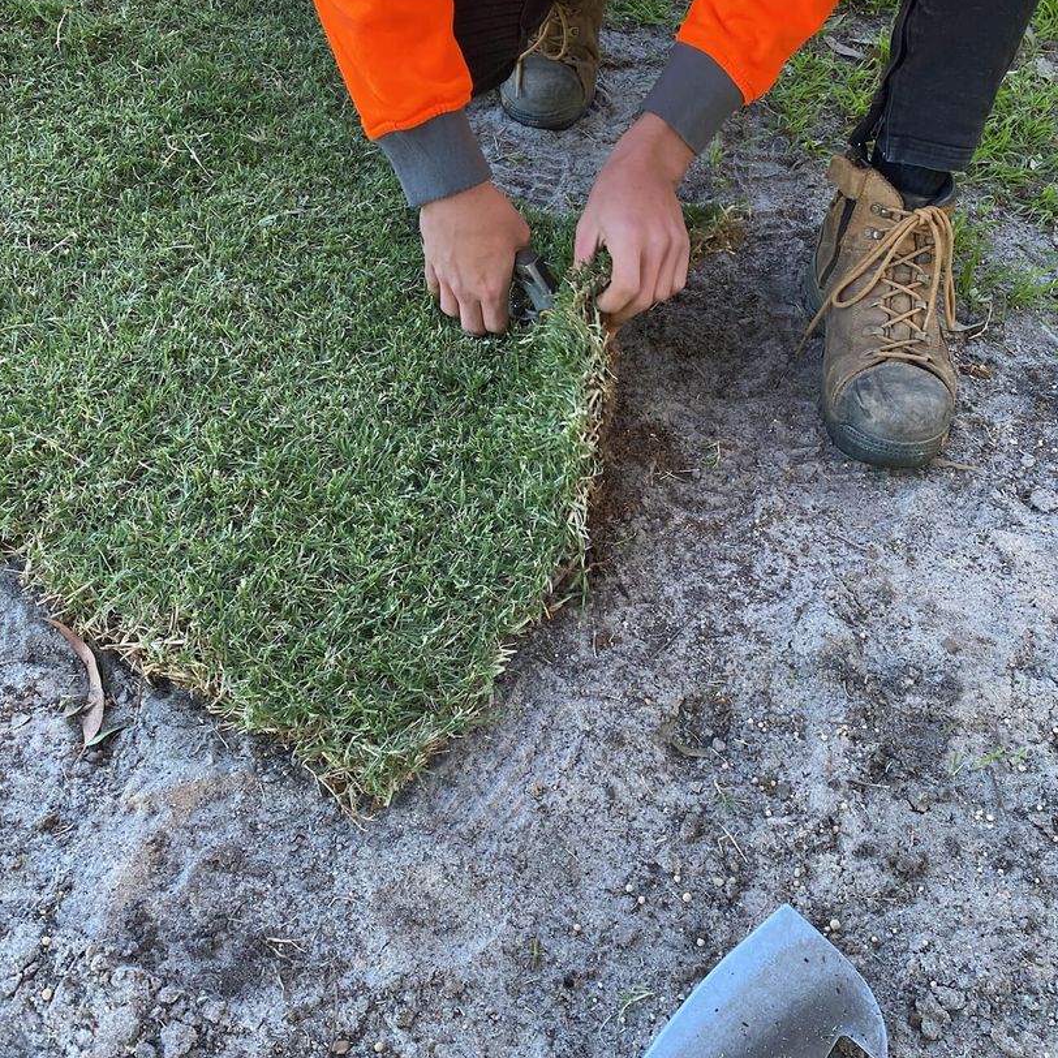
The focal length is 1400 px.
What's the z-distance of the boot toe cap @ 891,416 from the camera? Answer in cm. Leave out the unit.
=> 118.8
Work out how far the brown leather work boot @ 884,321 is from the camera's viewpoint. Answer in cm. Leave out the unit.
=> 122.4
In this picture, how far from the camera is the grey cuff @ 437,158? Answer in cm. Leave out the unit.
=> 111.3
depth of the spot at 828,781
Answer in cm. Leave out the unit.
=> 104.7
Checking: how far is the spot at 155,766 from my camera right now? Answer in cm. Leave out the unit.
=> 102.7
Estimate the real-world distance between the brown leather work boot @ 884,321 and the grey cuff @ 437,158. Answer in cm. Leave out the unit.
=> 41.1
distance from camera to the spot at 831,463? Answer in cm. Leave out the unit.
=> 122.3
